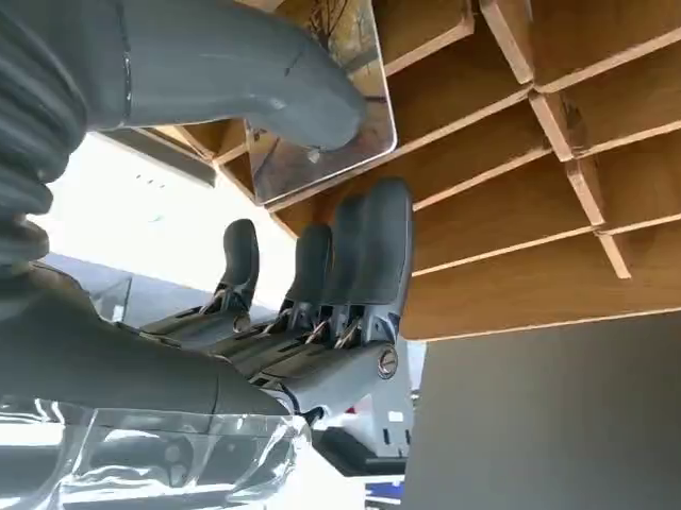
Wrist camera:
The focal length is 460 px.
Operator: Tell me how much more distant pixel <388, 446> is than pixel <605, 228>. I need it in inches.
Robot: 49.3 in
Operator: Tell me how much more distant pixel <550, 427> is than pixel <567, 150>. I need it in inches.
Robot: 4.3 in
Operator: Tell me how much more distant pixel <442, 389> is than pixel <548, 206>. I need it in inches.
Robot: 5.4 in
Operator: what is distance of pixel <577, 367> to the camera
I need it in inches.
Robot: 9.1 in
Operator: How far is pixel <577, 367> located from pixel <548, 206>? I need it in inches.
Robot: 5.1 in
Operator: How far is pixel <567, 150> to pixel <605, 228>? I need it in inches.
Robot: 1.1 in
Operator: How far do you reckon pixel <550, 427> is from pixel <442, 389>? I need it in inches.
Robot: 2.8 in
